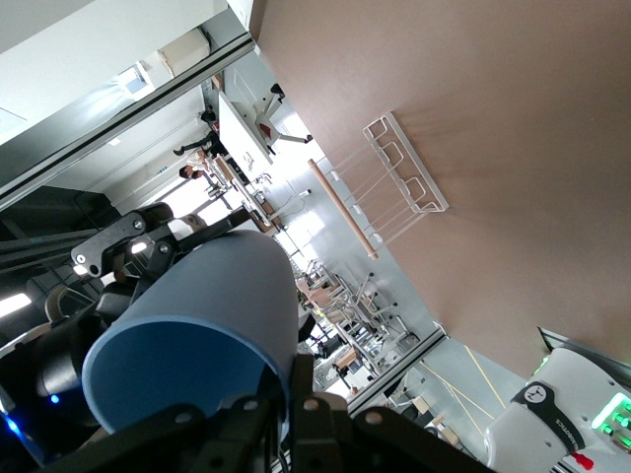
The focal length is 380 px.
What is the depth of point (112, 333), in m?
0.125
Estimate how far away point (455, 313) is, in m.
1.158
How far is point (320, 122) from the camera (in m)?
1.096
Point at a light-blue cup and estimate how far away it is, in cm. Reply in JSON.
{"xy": [195, 342], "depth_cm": 18.9}
